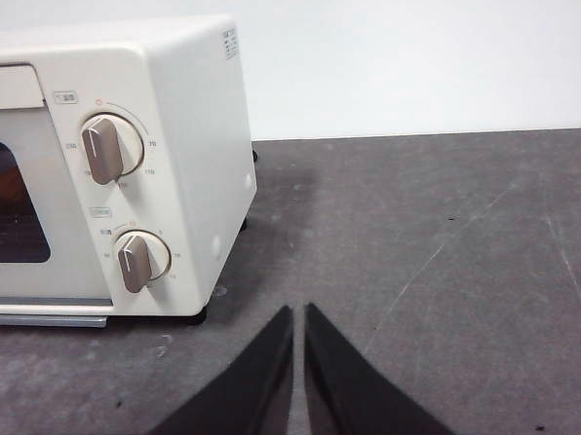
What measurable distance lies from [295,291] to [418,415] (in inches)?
11.80

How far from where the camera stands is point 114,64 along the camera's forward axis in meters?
0.228

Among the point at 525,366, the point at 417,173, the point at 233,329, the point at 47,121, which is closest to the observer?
the point at 47,121

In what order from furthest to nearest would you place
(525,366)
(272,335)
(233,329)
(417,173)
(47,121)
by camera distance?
(417,173) → (233,329) → (525,366) → (47,121) → (272,335)

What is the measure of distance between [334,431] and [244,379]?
1.8 cm

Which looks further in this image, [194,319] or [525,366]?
[194,319]

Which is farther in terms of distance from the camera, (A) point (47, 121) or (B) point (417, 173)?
(B) point (417, 173)

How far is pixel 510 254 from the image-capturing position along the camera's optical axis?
1.288 feet

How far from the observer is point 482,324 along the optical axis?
1.041 ft

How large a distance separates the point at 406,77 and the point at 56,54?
1.785 feet

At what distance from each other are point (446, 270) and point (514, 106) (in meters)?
0.422

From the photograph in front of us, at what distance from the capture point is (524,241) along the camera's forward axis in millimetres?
409

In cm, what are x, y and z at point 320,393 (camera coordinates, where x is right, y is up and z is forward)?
(0.6, -3.5, 8.8)

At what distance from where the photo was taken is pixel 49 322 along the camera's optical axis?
323 millimetres

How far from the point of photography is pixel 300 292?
366mm

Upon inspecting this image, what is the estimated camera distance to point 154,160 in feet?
0.827

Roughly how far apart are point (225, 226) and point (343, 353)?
0.899 ft

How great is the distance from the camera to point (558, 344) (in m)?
0.295

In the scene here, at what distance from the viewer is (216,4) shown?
641 mm

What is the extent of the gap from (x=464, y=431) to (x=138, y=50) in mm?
270

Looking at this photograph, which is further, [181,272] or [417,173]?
[417,173]

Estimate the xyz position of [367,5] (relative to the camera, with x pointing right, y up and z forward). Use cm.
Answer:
(10.9, 30.3, 62.3)

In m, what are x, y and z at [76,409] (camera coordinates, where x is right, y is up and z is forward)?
(-0.133, -0.120, 0.278)
